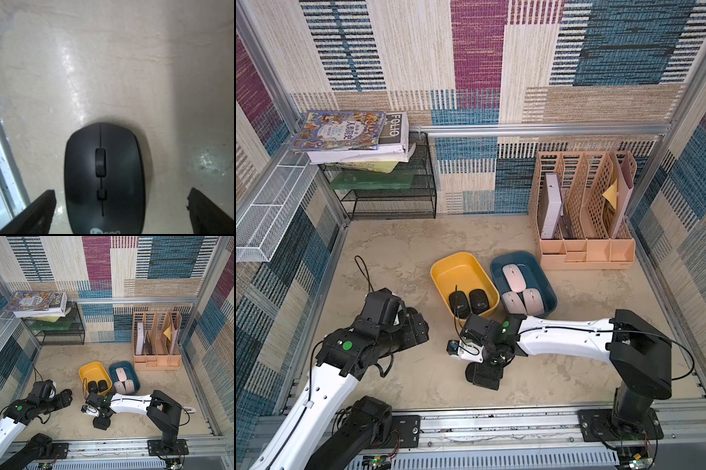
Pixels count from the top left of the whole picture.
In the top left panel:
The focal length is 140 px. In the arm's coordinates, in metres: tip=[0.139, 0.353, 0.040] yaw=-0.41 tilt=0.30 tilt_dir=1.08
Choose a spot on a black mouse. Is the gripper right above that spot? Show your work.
Black mouse: at (104, 182)
Going straight down, the gripper lands at: (122, 200)
Gap right in the image ≈ -0.013 m
Gap up in the image ≈ 0.012 m
Image right, in the arm's axes = (cos(yaw), sin(yaw)) = (cos(-0.41), sin(-0.41)) = (0.917, -0.399)
Image up, in the arm's axes = (-sin(yaw), cos(yaw)) = (0.399, 0.917)
Move = gap right * image right + gap up * image up = -0.013 * (0.917, -0.399) + 0.012 * (0.399, 0.917) = (-0.007, 0.016) m
Goal = tip + move = (0.139, 0.353) + (-0.007, 0.016) = (0.132, 0.369) m
Distance to move = sqrt((-0.007)^2 + 0.016^2) = 0.017 m
Lined up (within 0.02 m)? 0.017 < 0.02, so yes
